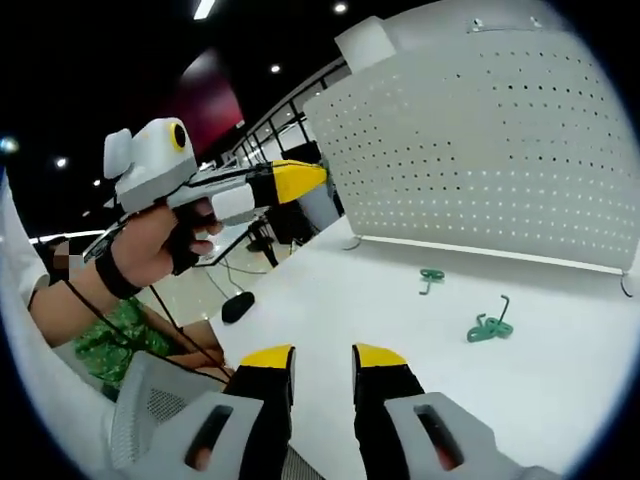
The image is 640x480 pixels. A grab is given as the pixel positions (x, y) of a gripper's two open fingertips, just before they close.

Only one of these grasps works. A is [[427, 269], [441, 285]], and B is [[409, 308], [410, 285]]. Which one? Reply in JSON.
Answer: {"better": "A", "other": "misses"}

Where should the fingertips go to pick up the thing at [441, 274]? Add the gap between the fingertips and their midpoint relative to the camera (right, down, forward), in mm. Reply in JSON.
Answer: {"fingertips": [[413, 284], [438, 267]], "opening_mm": 60, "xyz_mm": [178, 49, 333]}

